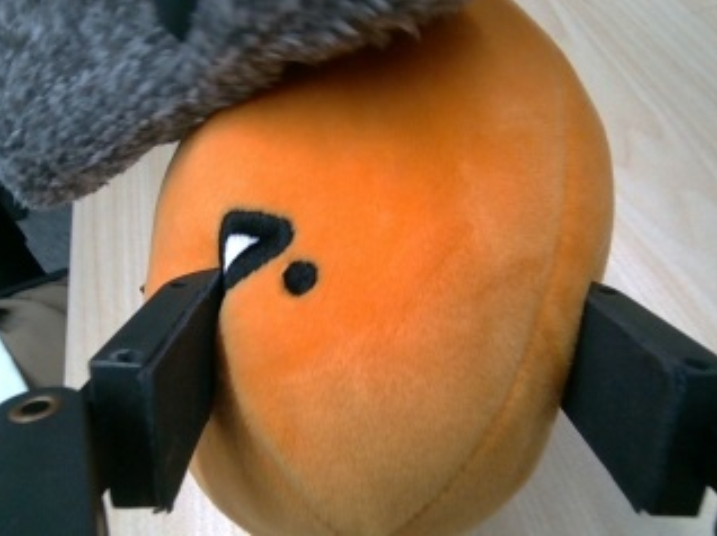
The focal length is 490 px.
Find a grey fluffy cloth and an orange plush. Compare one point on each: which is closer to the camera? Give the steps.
Grey fluffy cloth: at (98, 88), depth ≈ 9.9 cm
Orange plush: at (391, 194), depth ≈ 7.5 cm
Depths: 7.5 < 9.9
Closer to the camera: orange plush
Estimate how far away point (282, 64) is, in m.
0.087
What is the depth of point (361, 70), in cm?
7.9
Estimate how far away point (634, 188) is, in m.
0.195
